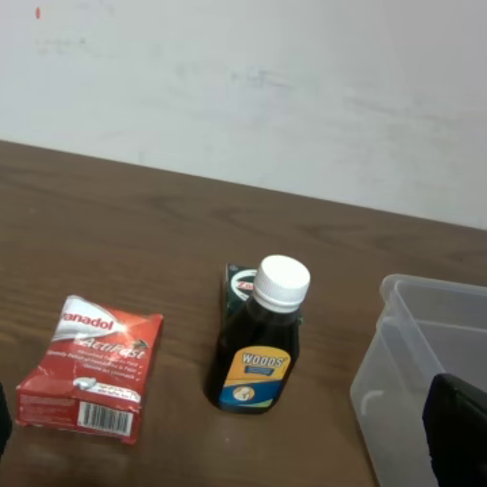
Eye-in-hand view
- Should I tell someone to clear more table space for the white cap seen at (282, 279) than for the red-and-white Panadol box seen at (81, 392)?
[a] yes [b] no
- b
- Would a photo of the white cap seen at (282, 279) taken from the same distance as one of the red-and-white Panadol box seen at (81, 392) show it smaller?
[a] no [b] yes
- b
